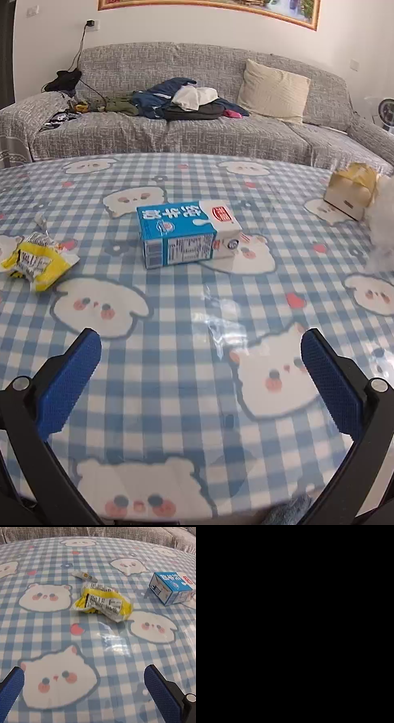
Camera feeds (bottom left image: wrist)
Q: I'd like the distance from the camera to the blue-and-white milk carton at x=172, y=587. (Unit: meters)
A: About 0.248 m from the camera.
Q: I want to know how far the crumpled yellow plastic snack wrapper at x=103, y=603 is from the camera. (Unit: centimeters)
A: 24.4 cm.
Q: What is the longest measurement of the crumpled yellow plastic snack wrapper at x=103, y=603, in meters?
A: 0.092 m or so.
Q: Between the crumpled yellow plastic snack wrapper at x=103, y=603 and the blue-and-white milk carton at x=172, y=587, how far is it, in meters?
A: Roughly 0.144 m.
